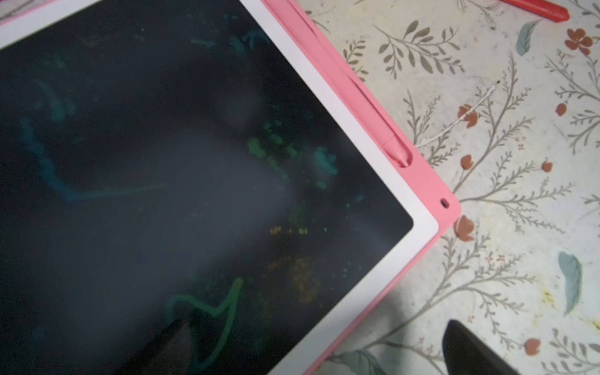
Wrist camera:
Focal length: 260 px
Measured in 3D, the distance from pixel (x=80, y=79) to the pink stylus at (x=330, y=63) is 11.1 centimetres.
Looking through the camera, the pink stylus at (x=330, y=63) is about 13.0 centimetres away.
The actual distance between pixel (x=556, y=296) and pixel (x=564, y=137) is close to 8.1 centimetres.
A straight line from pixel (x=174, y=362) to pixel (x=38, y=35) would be 13.9 centimetres long.
